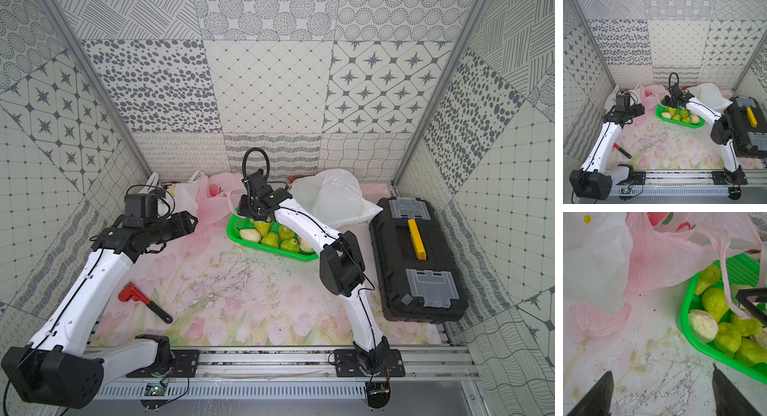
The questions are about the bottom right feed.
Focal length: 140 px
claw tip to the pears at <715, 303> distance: 28.2cm
